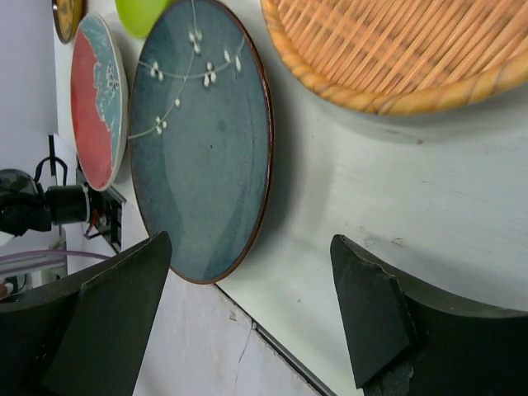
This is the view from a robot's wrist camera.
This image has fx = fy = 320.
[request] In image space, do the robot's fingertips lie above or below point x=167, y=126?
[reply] below
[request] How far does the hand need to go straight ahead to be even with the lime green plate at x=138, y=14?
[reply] around 0.261 metres
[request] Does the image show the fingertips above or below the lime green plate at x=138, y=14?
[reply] below
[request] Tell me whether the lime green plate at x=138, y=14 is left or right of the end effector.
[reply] left
